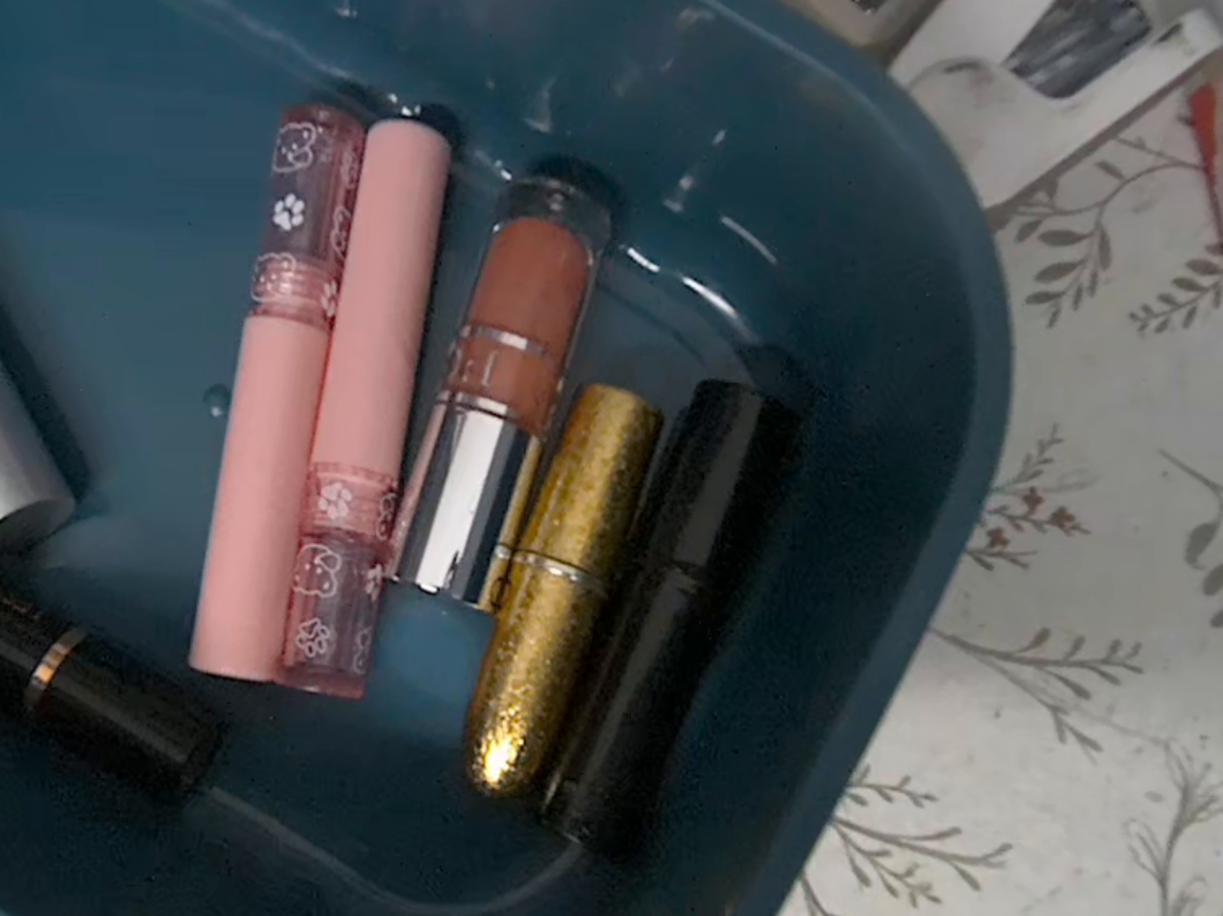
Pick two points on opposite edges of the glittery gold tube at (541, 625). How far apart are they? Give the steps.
Real size: about 7.3 cm
Edge pixels: (483, 787), (627, 391)
Size in pixels = sqrt((627 - 483)^2 + (787 - 391)^2) = 421 px
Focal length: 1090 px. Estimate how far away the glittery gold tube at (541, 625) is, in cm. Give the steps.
Depth = focal length * real size / size in pixels = 1090 * 7.3 / 421 = 18.9 cm
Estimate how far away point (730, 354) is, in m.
0.22
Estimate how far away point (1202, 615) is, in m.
0.22
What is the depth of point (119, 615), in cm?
21.9
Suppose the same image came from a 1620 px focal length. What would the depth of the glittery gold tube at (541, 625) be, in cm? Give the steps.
Depth = focal length * real size / size in pixels = 1620 * 7.3 / 421 = 28.1 cm
